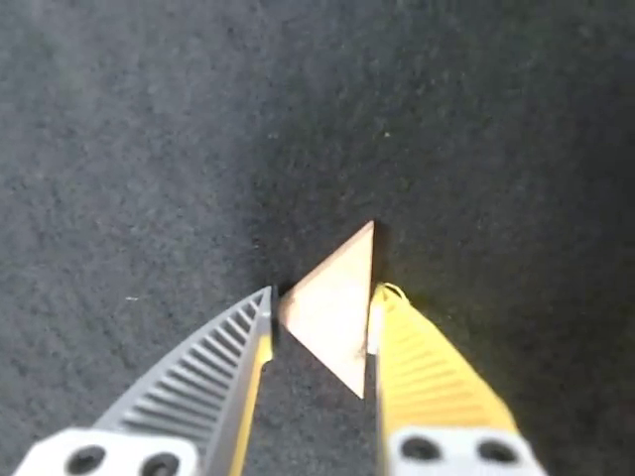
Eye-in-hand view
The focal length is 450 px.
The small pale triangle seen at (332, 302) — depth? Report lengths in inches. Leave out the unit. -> 4.6
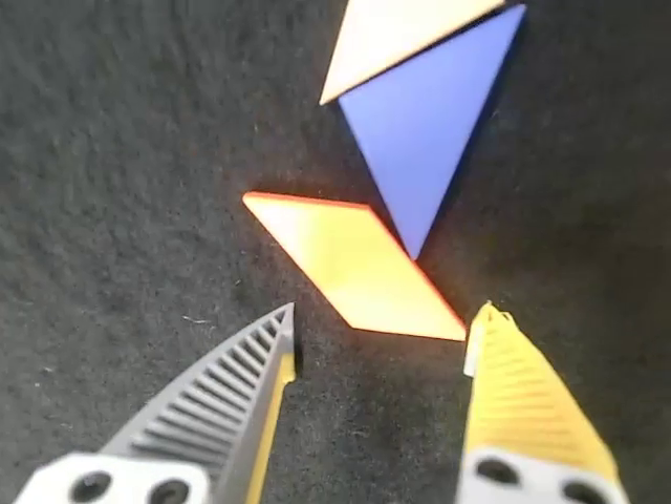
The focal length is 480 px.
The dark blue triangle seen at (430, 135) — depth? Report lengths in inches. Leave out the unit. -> 4.8
